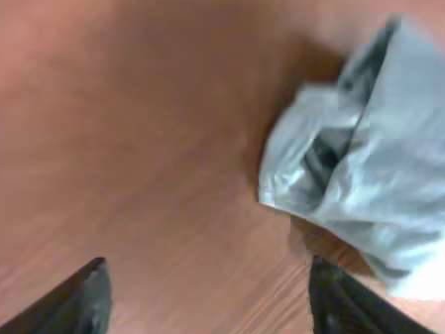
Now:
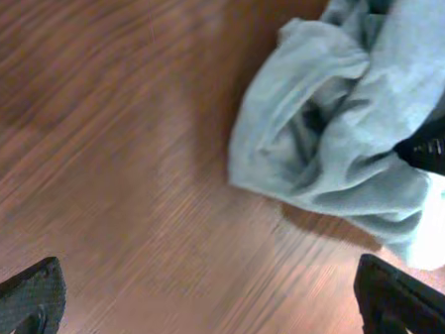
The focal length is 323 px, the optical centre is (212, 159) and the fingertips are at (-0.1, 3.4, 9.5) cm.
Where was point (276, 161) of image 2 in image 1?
[295, 187]
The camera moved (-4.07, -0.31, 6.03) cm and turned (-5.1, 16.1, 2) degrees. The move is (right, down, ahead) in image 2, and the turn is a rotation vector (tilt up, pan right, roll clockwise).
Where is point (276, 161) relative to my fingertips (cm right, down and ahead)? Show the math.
In image 1: (295, 187)
Lens distortion: small
With the camera's turn undone = (295, 187) rotated by (5.1, -16.1, -2) degrees = (203, 156)
Disparity in x = 203 - 276 = -73 px
Pixels from centre = 203 - 212 = -9 px
Depth = (focal length * move right - pixels from centre * move ahead) / disparity = (323 * (-4.07) - (-9) * 6.03) / (-73) = (-1314.61 - (-54.27)) / (-73) = -1260.34 / (-73) = 17.3 cm
Right of the camera = (x - centre x) * depth / focal length = (276 - 212) * 17.3 / 323 = 3.4 cm
Down from the camera = (y - centre y) * depth / focal length = (161 - 159) * 17.3 / 323 = 0.1 cm
Offset = (right, down, depth) - fingertips = (3.4, 0.1, 17.3) - (-0.1, 3.4, 9.5) = (3.5, -3.3, 7.8) cm
Between the fingers? no
